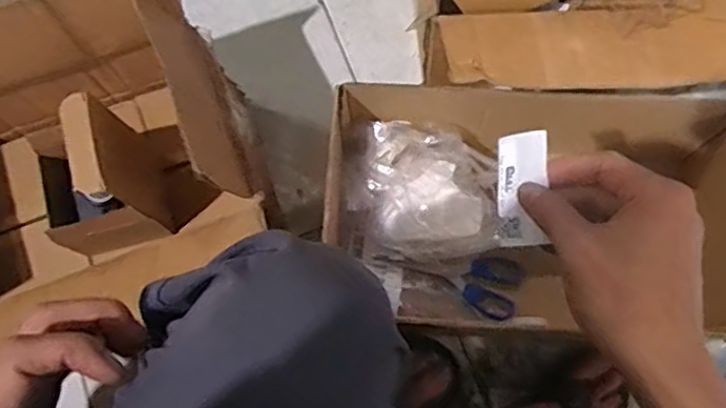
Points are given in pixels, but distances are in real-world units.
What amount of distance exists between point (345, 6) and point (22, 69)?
0.385 meters

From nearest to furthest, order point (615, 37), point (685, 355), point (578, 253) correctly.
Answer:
point (685, 355), point (578, 253), point (615, 37)

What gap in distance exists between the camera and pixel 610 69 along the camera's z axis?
1.950 feet

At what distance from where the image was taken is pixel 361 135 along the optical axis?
0.665 meters

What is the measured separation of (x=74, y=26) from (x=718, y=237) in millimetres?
654

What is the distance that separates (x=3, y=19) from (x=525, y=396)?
61.7cm

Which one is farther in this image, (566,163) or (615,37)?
(615,37)

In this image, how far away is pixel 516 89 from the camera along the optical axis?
23.18 inches

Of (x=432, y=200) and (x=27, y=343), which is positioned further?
(x=432, y=200)

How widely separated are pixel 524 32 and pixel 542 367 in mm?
362

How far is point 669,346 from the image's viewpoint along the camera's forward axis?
0.262m

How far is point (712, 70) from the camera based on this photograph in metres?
0.588

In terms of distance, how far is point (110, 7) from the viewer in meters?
0.592

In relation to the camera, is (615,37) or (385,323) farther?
(615,37)

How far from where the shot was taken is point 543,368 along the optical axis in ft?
2.229

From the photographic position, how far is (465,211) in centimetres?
65.1

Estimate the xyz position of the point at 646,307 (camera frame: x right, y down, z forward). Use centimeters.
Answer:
(12.7, 4.6, 27.0)

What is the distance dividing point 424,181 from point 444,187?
0.022m

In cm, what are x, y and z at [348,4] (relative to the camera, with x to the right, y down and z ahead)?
(-1.8, -26.3, 83.2)

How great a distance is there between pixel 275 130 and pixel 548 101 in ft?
1.114

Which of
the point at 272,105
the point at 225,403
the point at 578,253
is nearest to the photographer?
the point at 225,403

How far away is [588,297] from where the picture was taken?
0.943ft

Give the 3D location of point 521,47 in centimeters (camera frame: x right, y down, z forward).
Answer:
(15.8, -15.6, 61.2)
